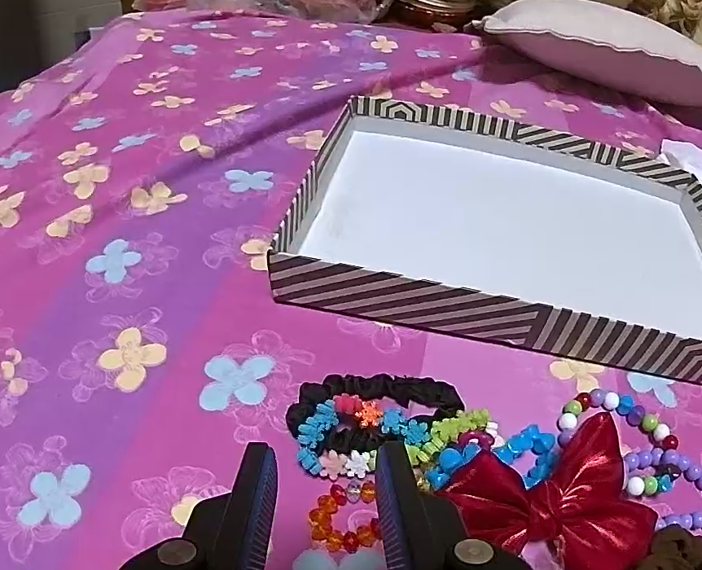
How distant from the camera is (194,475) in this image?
8.27 inches

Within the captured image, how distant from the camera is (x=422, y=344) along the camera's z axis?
27.5cm

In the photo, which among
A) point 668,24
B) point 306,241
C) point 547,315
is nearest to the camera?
point 547,315

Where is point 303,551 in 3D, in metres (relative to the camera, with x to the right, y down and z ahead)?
(-0.019, 0.112, 0.188)

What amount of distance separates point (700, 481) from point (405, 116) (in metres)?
0.364

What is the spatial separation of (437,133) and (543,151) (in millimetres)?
97

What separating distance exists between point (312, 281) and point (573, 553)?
0.190 metres

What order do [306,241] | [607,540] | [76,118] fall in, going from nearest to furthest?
[607,540] < [306,241] < [76,118]

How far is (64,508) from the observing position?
19.0 cm

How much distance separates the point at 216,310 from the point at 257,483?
0.653 feet

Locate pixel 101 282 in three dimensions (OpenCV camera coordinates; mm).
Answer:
(-162, -4, 298)

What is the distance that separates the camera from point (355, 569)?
184 mm

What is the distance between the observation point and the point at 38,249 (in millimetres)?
310

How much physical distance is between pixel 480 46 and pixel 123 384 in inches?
27.09

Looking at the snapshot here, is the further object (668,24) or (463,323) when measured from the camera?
(668,24)

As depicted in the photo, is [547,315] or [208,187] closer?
[547,315]

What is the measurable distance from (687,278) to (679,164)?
174mm

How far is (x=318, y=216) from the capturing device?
35.0 cm

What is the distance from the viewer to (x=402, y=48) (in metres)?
0.656

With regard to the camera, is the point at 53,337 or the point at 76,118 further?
the point at 76,118

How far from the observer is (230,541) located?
0.079 m

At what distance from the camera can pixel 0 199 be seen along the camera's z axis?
374mm

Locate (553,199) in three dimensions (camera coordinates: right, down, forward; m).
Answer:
(0.168, -0.073, 0.388)
